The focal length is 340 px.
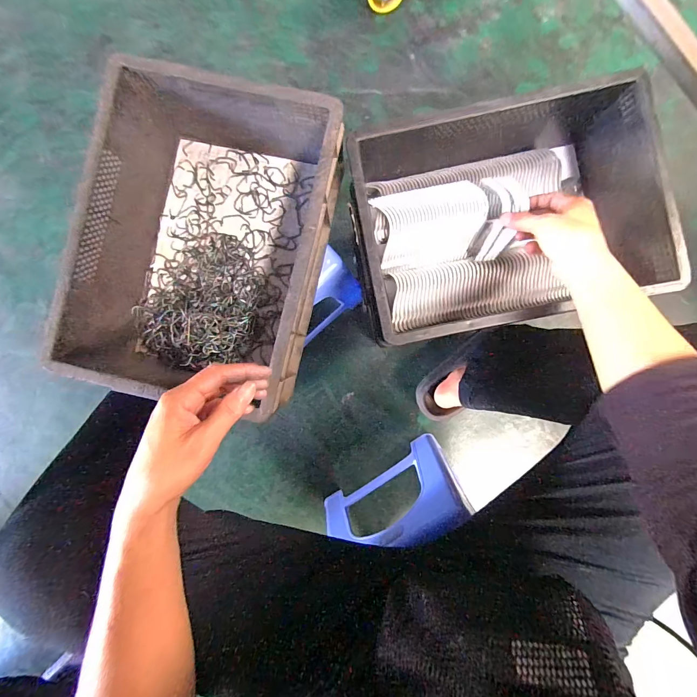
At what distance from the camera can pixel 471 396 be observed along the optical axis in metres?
0.571

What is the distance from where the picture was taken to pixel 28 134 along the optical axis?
28.57 inches

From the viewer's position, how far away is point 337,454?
720 millimetres

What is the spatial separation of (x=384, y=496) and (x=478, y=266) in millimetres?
513

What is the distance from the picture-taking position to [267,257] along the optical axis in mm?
459

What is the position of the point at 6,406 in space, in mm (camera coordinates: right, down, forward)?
(-762, 129, 760)

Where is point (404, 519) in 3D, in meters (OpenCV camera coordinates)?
(0.080, 0.246, 0.489)

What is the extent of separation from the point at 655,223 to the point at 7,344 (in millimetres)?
1144

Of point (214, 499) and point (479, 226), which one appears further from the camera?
point (214, 499)

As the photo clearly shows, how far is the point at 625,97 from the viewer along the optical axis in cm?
38.1

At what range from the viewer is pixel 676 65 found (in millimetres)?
512

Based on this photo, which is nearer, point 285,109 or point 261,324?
point 285,109

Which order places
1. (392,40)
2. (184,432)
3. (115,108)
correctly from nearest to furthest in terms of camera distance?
1. (184,432)
2. (115,108)
3. (392,40)

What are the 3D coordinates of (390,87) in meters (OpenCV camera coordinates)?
(0.087, -0.535, 0.699)

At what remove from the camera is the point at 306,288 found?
0.441m

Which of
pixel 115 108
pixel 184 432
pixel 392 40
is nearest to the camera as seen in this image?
pixel 184 432

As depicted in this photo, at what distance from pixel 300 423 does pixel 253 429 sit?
0.324 ft

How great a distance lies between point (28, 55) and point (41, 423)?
760 mm

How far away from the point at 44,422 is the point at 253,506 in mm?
519

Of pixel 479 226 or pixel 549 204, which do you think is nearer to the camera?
pixel 549 204

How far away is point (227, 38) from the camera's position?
0.693m

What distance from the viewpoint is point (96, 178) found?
35.2 centimetres

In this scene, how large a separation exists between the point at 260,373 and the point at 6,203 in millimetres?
802
